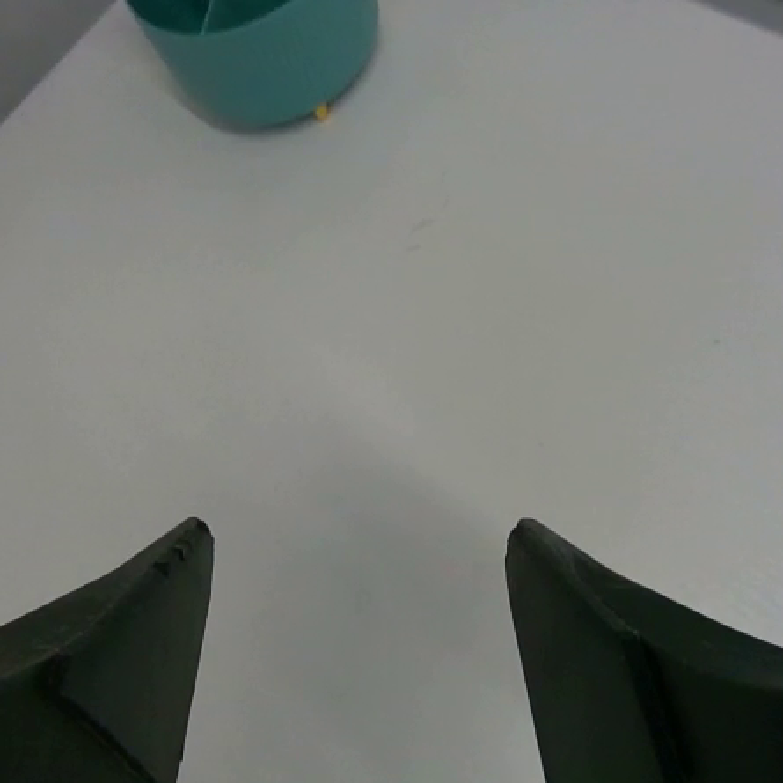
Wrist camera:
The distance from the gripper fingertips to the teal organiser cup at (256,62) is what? 349 mm
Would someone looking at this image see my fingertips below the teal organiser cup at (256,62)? yes
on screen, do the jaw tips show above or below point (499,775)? above
